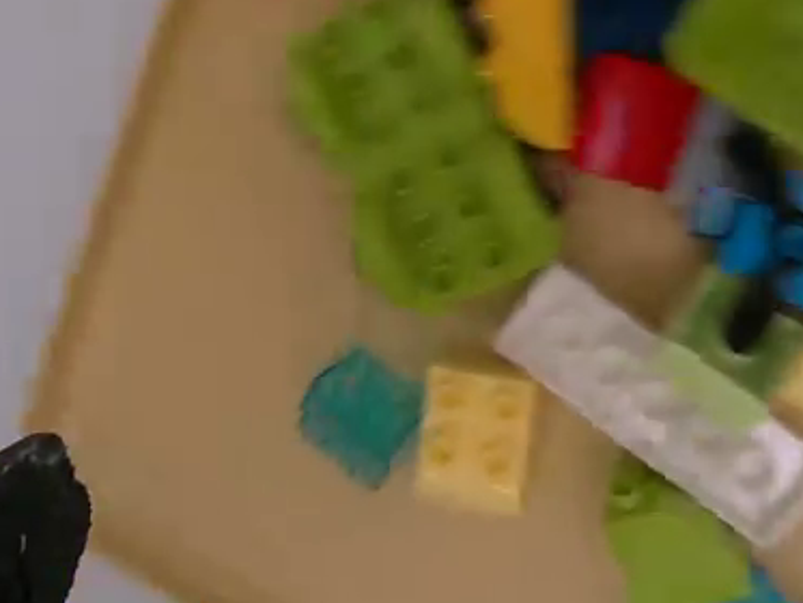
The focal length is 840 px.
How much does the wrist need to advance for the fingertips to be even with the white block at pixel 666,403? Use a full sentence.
Projected onto the approach axis, the distance from the fingertips to the white block at pixel 666,403 comes to 12.0cm.
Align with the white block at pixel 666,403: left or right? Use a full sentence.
For alignment with the white block at pixel 666,403, the direction of travel is right.
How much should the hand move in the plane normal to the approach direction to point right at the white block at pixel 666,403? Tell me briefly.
It's 5.4cm right and 9.3cm down in the gripper's frame.
